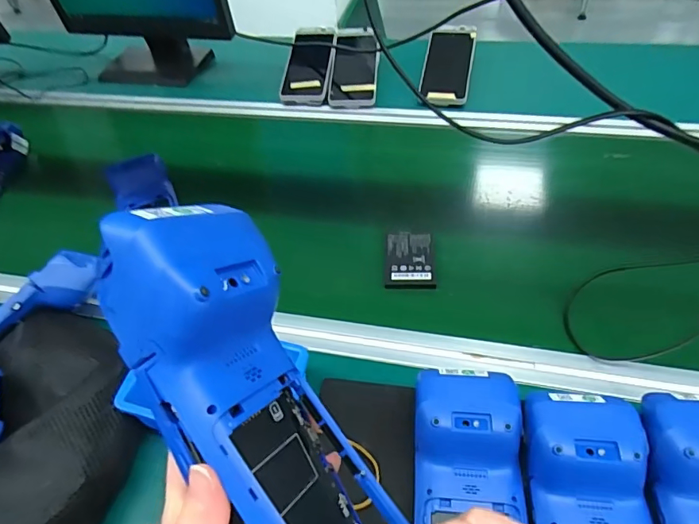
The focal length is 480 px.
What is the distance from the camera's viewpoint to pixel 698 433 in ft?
1.130

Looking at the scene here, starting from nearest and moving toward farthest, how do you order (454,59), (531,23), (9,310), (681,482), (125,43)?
(531,23)
(681,482)
(9,310)
(454,59)
(125,43)

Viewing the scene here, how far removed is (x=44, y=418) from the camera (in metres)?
0.395

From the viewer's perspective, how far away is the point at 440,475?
364 mm

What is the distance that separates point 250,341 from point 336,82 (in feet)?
2.238

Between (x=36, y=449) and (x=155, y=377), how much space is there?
0.851 ft

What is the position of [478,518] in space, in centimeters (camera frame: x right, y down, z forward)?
(5.9, 11.7, 21.6)

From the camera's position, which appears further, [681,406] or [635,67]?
[635,67]

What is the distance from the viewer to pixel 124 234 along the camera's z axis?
0.201 metres

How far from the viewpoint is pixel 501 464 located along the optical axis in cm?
36.2

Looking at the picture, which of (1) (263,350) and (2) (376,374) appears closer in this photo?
(1) (263,350)

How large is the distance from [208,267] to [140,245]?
0.098 ft

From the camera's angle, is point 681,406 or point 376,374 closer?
point 681,406

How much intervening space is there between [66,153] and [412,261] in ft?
3.417

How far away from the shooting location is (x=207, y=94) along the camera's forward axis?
0.892m

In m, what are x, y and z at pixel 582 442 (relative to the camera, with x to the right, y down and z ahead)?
(0.169, 0.131, 0.344)

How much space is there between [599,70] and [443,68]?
36.6 cm

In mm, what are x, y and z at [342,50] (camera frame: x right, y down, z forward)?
(-12, -378, 851)

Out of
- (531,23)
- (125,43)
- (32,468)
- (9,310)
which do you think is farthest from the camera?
(125,43)

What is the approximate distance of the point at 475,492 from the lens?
353mm

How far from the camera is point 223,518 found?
19.4cm

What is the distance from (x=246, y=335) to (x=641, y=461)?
0.296m

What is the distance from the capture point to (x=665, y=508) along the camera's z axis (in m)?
0.343
